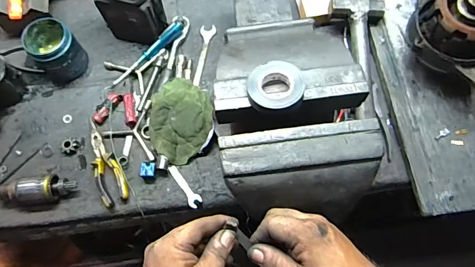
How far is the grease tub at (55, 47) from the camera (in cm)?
77.5
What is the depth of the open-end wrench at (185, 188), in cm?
71.2
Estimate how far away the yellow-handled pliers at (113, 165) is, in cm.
73.2
